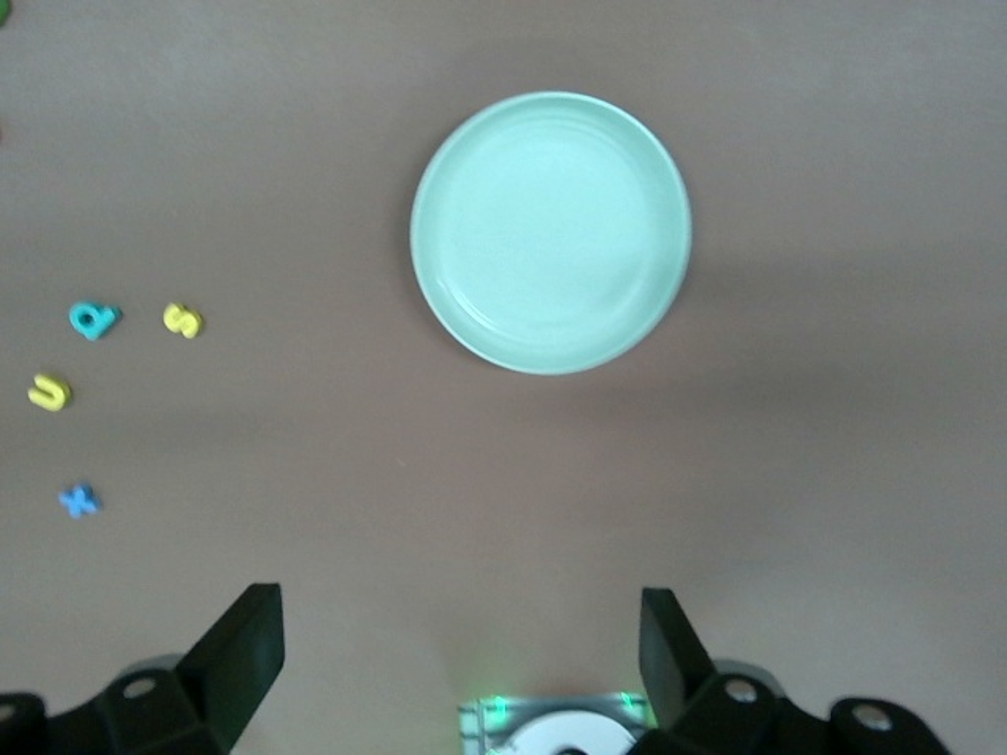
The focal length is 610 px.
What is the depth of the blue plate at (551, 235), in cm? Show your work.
Actual size ≈ 19.8 cm
Opposite edges: (550, 93), (550, 373)
Size in pixels = 373 - 93 = 280 px
Distance = focal length · actual size / size in pixels = 610 · 19.8 / 280 = 43.1 cm
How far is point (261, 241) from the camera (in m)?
0.45
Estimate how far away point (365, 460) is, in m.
0.52
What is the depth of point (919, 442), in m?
0.53
